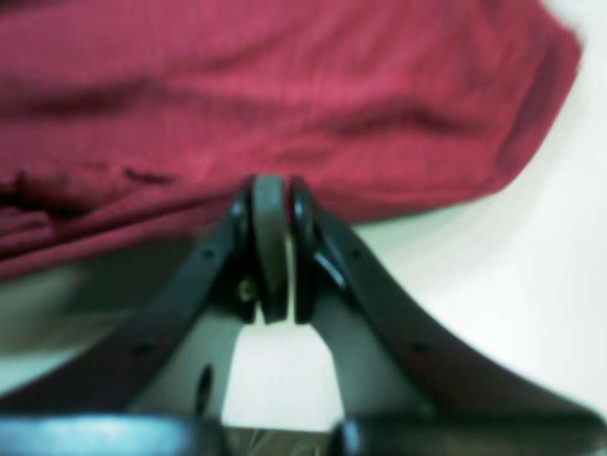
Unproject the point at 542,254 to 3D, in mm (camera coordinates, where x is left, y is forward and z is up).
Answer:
(-121, 182, -14)

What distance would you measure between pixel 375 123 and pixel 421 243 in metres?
0.07

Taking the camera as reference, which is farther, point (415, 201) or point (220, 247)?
point (415, 201)

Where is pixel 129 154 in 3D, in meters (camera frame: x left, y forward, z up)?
(0.091, 0.176, 0.038)

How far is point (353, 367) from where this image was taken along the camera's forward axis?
7.4cm

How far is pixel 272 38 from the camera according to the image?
21.4 centimetres

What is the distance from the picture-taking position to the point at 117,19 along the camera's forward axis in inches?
8.13

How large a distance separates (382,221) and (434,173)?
40 mm

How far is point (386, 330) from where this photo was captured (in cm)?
6.1

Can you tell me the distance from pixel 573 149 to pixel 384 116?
11.7cm

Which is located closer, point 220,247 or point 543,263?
point 220,247

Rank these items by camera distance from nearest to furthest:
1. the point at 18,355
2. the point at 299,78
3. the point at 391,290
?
1. the point at 391,290
2. the point at 18,355
3. the point at 299,78

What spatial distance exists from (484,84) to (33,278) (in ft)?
0.85

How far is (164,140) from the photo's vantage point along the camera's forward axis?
180 millimetres

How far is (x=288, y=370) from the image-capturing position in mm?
146

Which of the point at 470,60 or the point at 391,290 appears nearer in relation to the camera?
the point at 391,290

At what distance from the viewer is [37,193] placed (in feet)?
0.47

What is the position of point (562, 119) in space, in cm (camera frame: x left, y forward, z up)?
(-15.7, 21.8, 6.6)

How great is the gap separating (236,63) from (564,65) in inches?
8.28

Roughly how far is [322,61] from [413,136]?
0.241 feet

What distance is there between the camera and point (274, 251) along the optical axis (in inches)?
3.71

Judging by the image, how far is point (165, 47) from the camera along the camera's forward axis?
7.97 inches

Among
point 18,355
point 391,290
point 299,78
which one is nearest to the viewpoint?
point 391,290
